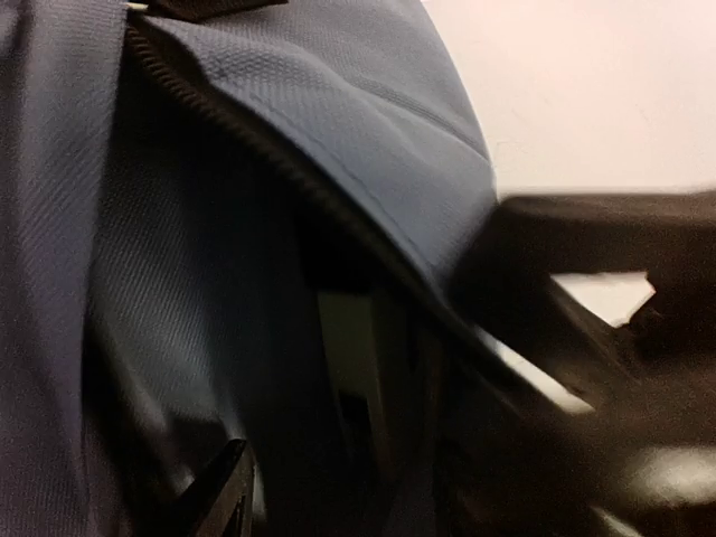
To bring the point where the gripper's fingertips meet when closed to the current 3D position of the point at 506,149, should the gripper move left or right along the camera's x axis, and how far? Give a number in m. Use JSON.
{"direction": "right", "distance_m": 0.252}

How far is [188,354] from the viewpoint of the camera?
8.5 cm

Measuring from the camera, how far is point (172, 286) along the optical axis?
0.265 feet

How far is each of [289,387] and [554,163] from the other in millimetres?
567

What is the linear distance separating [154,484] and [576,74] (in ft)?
2.252

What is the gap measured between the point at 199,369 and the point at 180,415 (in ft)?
0.042

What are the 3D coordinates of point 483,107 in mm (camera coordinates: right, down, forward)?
(221, -251, 562)

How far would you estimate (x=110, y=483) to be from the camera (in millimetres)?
66

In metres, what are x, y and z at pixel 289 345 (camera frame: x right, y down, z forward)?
(-0.019, 0.027, 0.118)

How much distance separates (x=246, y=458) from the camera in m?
0.087

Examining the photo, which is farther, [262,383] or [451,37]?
[451,37]

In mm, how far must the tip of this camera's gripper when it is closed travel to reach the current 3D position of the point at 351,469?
57

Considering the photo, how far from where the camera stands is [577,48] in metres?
0.480

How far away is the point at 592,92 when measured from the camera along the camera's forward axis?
48.1 cm

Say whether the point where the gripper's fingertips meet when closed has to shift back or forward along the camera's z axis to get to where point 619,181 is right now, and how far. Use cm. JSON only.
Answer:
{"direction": "forward", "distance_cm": 38.8}

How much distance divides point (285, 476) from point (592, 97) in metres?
0.644

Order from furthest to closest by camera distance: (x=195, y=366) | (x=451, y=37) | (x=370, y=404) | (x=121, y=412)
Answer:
1. (x=451, y=37)
2. (x=370, y=404)
3. (x=195, y=366)
4. (x=121, y=412)

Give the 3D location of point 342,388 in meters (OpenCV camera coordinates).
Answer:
(-0.002, 0.046, 0.132)

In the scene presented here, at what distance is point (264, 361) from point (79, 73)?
0.296 feet

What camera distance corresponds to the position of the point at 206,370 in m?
0.090

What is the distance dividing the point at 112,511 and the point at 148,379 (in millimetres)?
37

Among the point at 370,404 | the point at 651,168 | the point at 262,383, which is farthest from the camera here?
the point at 651,168

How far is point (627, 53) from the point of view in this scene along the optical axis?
44.0 centimetres

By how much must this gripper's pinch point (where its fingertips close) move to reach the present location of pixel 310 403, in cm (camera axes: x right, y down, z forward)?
(-1.4, -0.3, 3.2)

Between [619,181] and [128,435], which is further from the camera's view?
[619,181]

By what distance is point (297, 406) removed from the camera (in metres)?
0.121
